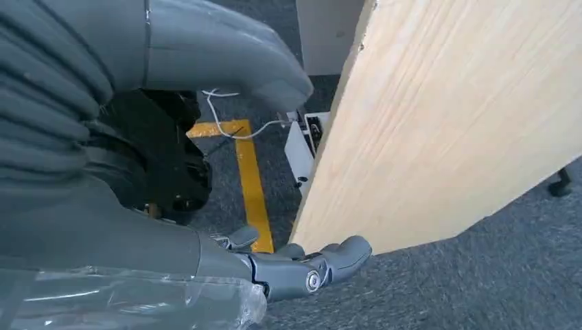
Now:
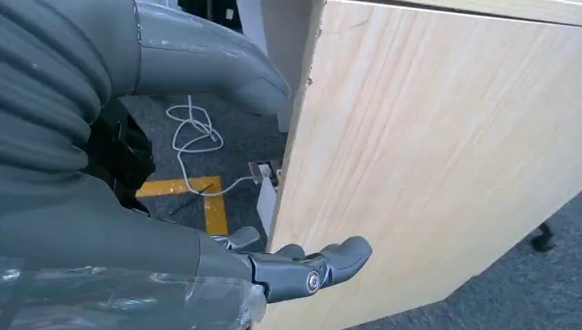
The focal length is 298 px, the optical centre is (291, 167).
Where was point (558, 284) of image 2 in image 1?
[567, 226]
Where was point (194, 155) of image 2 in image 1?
[223, 98]
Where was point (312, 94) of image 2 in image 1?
[362, 58]
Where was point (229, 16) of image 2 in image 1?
out of view
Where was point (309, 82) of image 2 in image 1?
[361, 47]
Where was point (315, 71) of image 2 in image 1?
[367, 38]
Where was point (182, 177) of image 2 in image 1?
[213, 121]
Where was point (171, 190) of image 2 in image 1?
[204, 133]
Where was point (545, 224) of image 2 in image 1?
[565, 171]
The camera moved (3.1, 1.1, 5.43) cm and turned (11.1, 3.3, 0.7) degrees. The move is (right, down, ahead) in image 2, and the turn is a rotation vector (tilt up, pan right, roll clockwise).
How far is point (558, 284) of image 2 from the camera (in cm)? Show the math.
In image 1: (567, 226)
Lens distortion: small
With the camera's turn undone = (567, 226) rotated by (-11.1, -3.3, -0.7) degrees = (552, 281)
Disparity in x = 552 - 558 = -6 px, too small to triangulate
Depth ≈ 98.4 cm
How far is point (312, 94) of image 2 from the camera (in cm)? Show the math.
In image 1: (362, 58)
Lens distortion: small
With the camera's turn undone = (362, 58) rotated by (-11.1, -3.3, -0.7) degrees = (340, 120)
Disparity in x = 340 - 312 = 28 px
Pixels from centre = 340 - 291 = 49 px
Depth = (focal length × move right - pixels from centre × move ahead) / disparity = (298 × 3.1 - 49 × 5.43) / 28 = (923.8 - 266.07) / 28 = 657.73 / 28 = 23.5 cm
